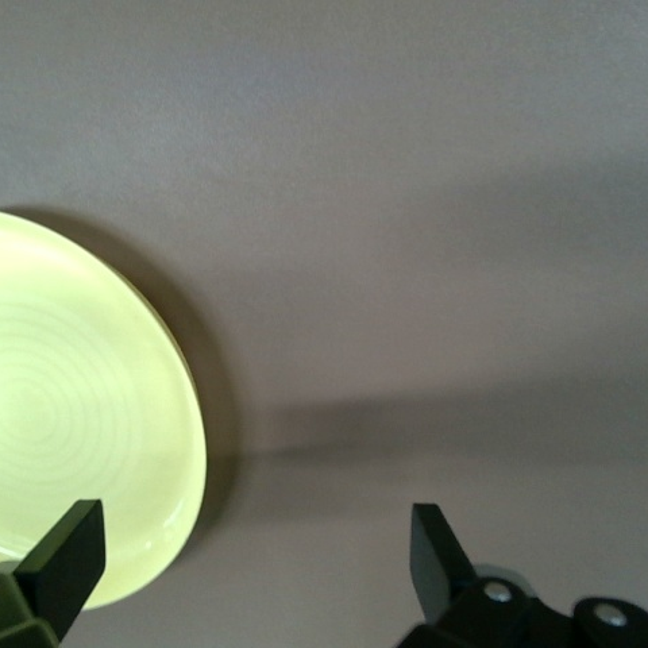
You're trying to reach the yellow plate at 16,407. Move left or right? left
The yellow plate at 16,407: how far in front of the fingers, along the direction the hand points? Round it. 0.07 m
